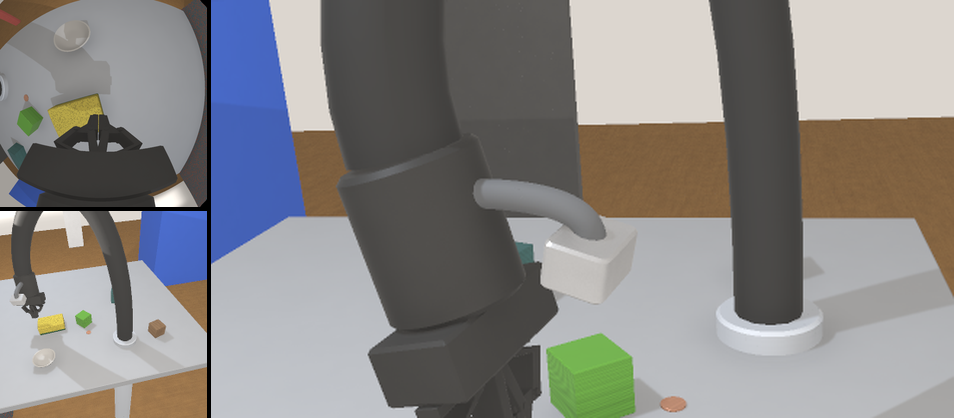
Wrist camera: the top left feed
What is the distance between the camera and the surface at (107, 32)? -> Roughly 15.2 cm
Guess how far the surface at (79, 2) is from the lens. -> Roughly 12.4 cm
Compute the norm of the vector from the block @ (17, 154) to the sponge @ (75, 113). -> Roughly 30.7 cm
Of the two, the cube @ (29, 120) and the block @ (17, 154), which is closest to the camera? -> The cube
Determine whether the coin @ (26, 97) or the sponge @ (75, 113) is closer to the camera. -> The sponge
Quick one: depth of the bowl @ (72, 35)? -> Roughly 14.9 cm
